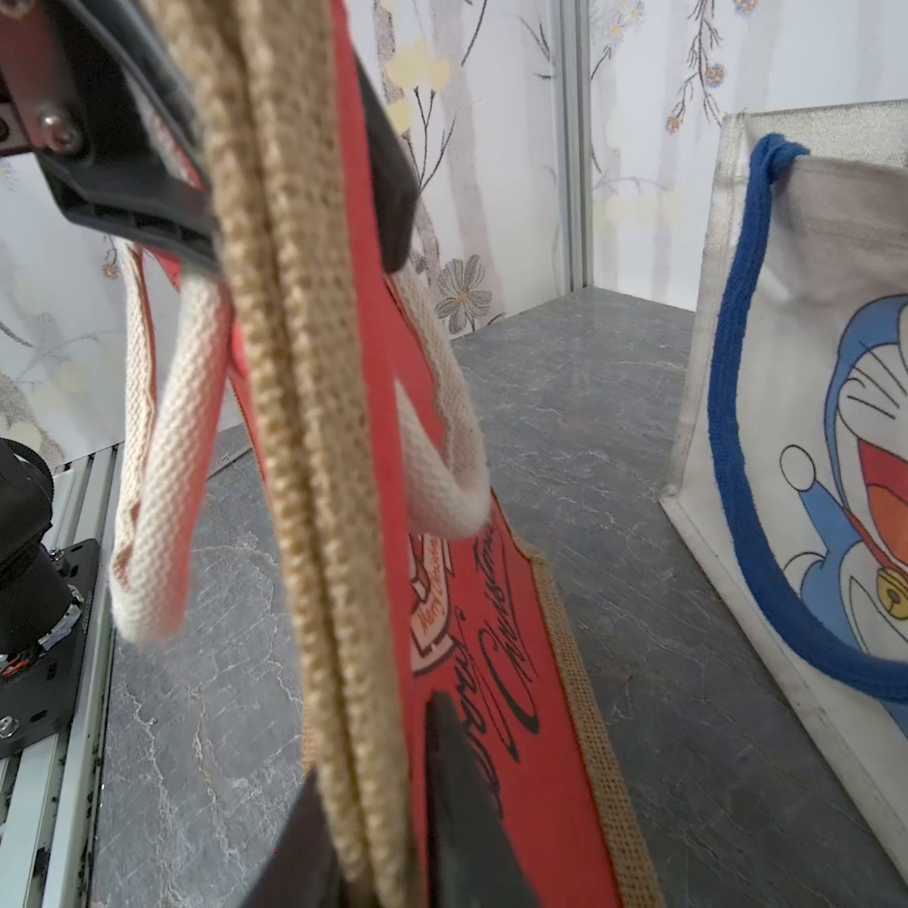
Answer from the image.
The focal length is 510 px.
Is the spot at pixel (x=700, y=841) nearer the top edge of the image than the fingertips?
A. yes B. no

B. no

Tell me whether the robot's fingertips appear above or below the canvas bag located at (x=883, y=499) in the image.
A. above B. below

B. below

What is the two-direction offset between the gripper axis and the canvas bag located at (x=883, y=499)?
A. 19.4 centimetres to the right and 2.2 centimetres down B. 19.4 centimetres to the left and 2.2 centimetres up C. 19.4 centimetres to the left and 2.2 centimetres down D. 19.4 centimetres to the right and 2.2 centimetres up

A. 19.4 centimetres to the right and 2.2 centimetres down

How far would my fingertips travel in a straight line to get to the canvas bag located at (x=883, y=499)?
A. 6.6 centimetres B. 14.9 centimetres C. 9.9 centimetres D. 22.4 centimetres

D. 22.4 centimetres

